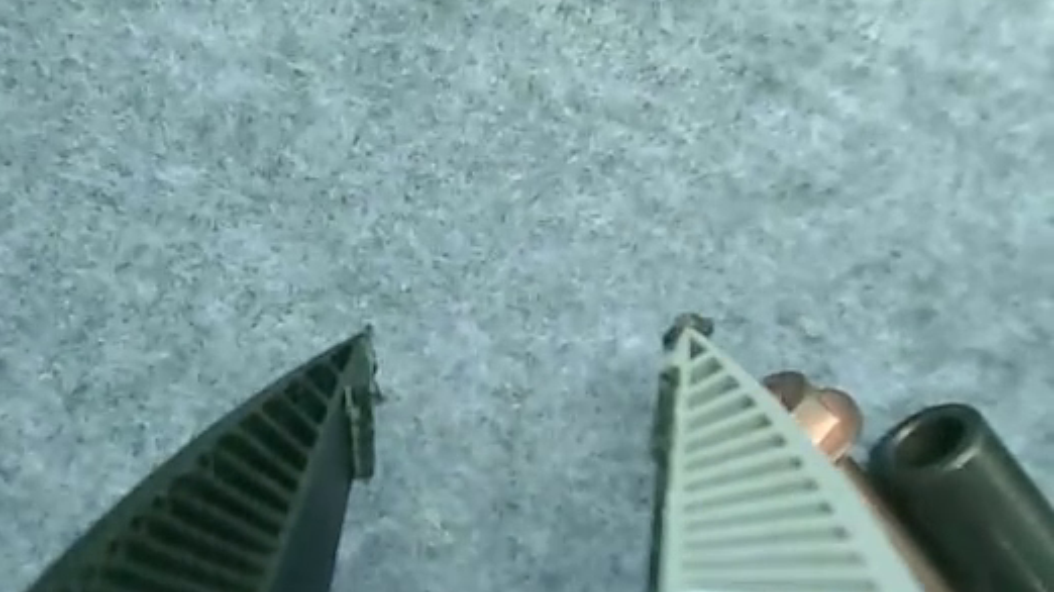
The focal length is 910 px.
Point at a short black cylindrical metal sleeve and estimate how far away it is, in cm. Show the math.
Pixel: (943, 469)
Edges: (936, 562), (1037, 485)
Apparent size = √((1037 − 936)² + (562 − 485)²) = 127 px
Actual size ≈ 1.9 cm
Distance = focal length × actual size / apparent size = 910 × 1.9 / 127 = 13.6 cm
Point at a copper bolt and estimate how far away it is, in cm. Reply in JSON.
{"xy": [826, 411], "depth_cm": 13.6}
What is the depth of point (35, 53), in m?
0.150
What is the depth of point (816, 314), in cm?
14.7
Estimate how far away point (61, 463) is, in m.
0.156
